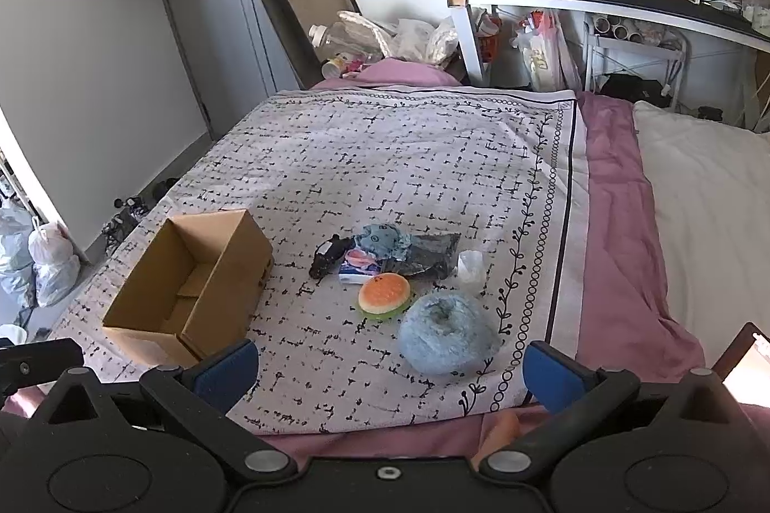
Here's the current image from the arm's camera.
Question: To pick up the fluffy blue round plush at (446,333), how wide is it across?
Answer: 9 cm

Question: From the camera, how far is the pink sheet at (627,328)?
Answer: 37 cm

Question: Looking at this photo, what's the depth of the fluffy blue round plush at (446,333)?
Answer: 37 cm

